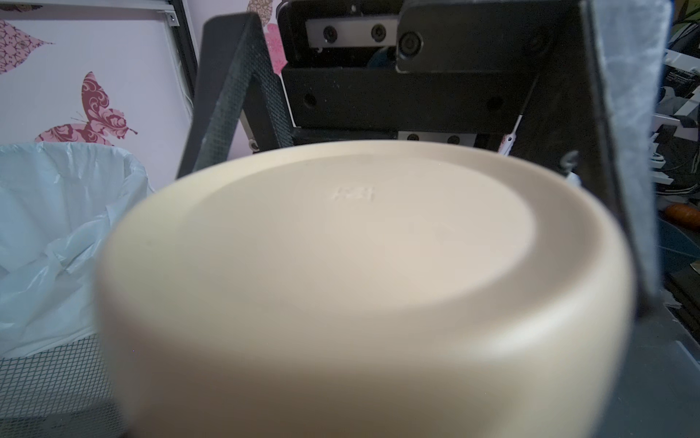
**which is deeper pixel <108, 20> or pixel <154, 98>
A. pixel <154, 98>
B. pixel <108, 20>**
A

**If you measured from the camera, would pixel <229, 67> or pixel <366, 95> be closer?
A. pixel <366, 95>
B. pixel <229, 67>**
B

**Quick one: pixel <71, 42> or pixel <318, 20>, which is farther out from the camera?
A. pixel <318, 20>
B. pixel <71, 42>**
B

**Give me the direct distance from pixel <71, 42> to pixel <428, 59>.
A. 75.8 cm
B. 43.5 cm**
A

**How far away from the viewer does pixel <428, 59> sit?
A. 2.4 cm
B. 8.8 cm
C. 4.6 cm
D. 1.3 cm**
B

